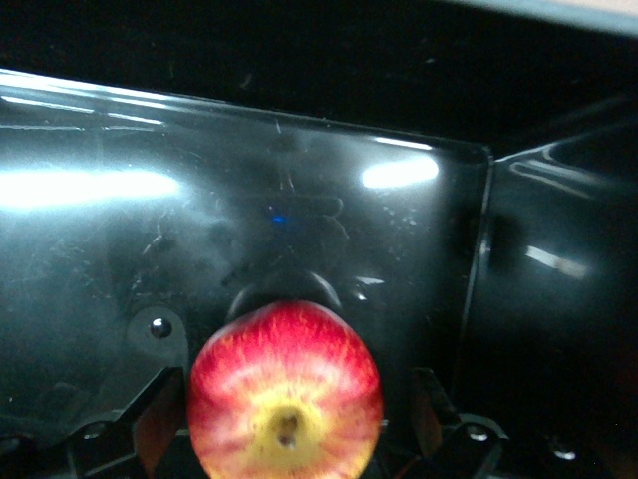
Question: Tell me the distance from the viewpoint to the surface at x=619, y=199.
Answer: 119 millimeters

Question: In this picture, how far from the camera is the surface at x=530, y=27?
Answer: 90 millimeters

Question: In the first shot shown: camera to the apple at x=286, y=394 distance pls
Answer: 128 millimeters

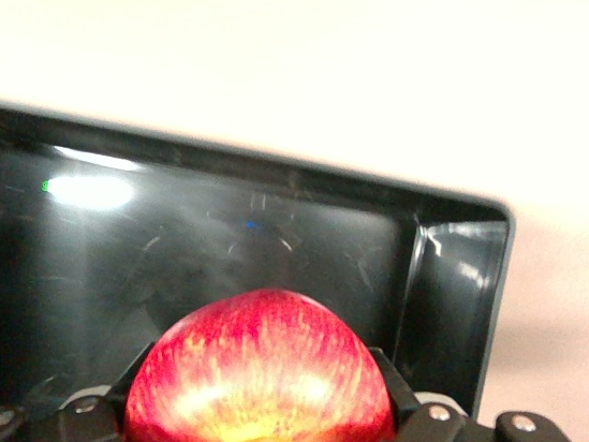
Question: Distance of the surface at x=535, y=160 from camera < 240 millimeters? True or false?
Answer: false

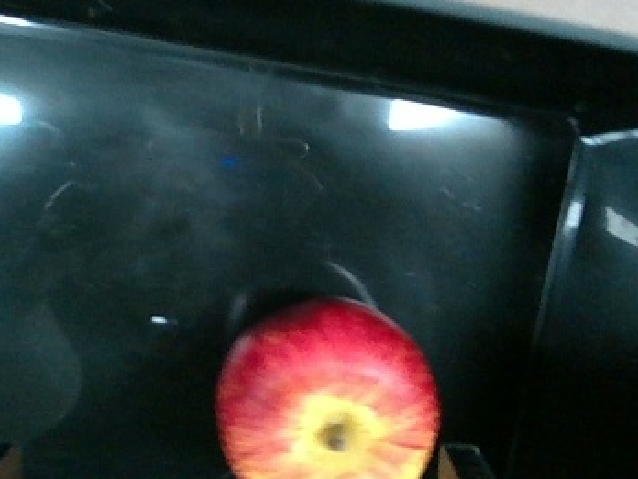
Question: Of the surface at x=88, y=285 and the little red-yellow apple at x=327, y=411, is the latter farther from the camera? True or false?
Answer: false

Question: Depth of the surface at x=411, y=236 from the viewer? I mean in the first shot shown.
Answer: 189 millimeters

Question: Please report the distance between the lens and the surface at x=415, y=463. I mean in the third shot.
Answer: 231 millimeters

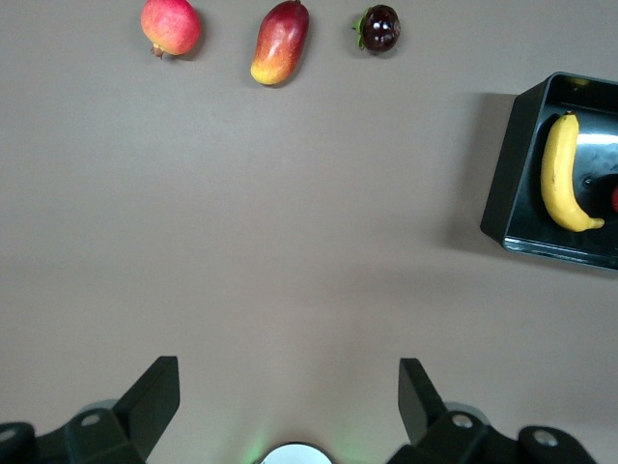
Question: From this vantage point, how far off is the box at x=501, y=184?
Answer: 570 millimeters

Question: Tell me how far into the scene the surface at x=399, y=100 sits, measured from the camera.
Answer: 586 millimeters

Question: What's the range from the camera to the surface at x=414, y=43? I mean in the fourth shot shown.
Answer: 570 millimeters

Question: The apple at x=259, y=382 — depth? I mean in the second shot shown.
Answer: 99 millimeters

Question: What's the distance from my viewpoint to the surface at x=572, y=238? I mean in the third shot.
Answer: 285 millimeters

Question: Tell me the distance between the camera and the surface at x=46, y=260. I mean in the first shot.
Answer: 179 millimeters

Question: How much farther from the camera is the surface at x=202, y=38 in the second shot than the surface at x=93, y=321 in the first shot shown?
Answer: 101 millimeters

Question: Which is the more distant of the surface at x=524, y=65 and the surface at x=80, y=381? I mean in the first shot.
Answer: the surface at x=80, y=381

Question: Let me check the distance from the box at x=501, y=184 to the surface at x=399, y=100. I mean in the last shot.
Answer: 204 millimeters

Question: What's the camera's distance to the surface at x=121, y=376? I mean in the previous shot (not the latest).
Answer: 280 millimeters

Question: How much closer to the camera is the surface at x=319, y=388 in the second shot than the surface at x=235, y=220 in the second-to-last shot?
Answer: 176 millimeters

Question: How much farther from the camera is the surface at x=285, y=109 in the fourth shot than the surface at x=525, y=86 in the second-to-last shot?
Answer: 344 millimeters

